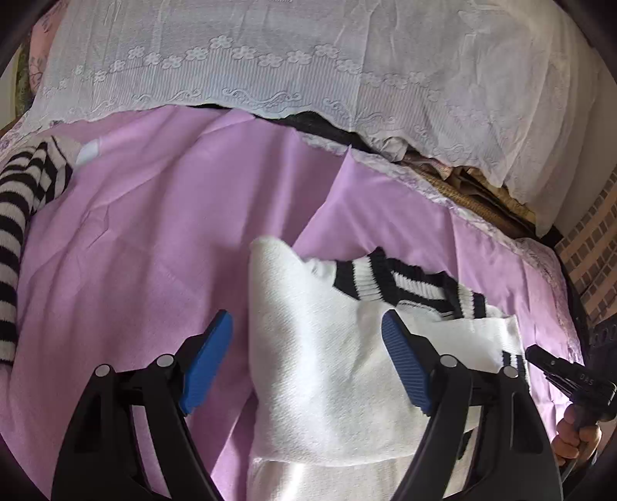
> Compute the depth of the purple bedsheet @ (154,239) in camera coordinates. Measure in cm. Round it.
17 cm.
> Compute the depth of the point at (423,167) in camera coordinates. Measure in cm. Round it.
55 cm.
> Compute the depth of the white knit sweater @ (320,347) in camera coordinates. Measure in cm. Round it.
16 cm.
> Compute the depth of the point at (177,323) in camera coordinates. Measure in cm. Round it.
13 cm.
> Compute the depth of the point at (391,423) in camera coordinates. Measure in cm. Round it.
13 cm.
